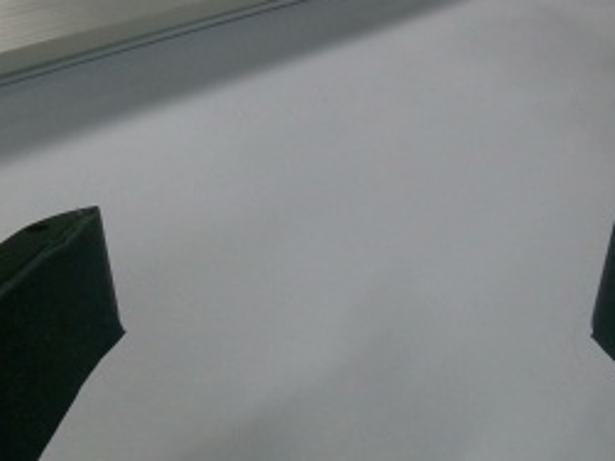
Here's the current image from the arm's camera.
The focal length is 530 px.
Q: How far away does pixel 82,229 sit from the point where this was shot in millimeters? Answer in JSON.
A: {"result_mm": 85}
Q: Quick one: pixel 260,77 or pixel 233,221, which is farther out from the camera? Answer in JSON.
A: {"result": "pixel 260,77"}
Q: In this picture, how far from the camera is pixel 339,94 in millimeters? Answer in JSON.
A: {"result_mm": 257}
Q: Estimate the distance from the camera to pixel 307,104. [millimeters] Answer in JSON.
A: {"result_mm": 247}
Q: Depth ordering question: pixel 246,266 in front of pixel 292,427 relative to the camera? Answer in JSON.
A: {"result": false}
Q: dist pixel 339,94 to pixel 82,229 in millimeters? Answer in JSON.
A: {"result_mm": 190}
